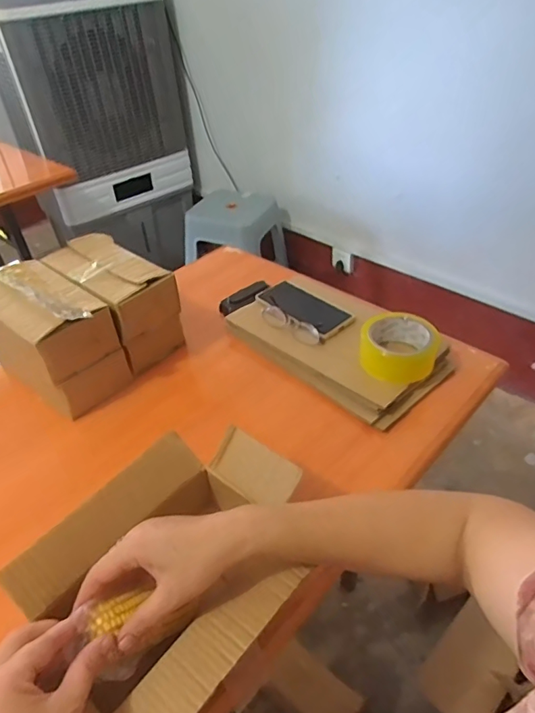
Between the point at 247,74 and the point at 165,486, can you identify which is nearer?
the point at 165,486

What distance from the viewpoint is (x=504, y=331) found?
170.5 cm

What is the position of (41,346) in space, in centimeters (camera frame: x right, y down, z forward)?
(-28.7, -1.2, 62.9)

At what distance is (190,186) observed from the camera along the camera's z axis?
93.27 inches

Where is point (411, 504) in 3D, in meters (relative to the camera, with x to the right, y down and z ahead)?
(0.121, 0.124, 0.418)

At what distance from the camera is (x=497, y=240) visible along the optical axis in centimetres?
150.3

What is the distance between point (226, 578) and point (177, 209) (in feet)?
6.93

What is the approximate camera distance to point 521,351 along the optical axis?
1.70 m

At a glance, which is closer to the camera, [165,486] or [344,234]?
[165,486]

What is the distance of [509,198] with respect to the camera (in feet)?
4.46

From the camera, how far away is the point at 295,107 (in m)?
1.90

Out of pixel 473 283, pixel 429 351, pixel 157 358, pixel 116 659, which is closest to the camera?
pixel 116 659

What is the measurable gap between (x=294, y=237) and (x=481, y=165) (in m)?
0.96

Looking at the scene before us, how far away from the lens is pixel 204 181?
2382 millimetres

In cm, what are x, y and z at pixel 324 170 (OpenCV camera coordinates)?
(22.3, -72.7, 193.4)

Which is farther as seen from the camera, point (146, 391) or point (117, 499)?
point (146, 391)

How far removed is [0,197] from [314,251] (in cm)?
116.3

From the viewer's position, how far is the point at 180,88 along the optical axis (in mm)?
2119

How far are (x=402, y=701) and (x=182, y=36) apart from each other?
7.626 feet

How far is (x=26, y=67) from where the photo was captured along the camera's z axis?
167.9 cm

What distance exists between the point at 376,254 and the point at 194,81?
1074 mm

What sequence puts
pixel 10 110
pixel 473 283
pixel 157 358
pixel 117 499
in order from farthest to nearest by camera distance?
pixel 10 110 → pixel 473 283 → pixel 157 358 → pixel 117 499

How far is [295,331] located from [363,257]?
1.34 meters
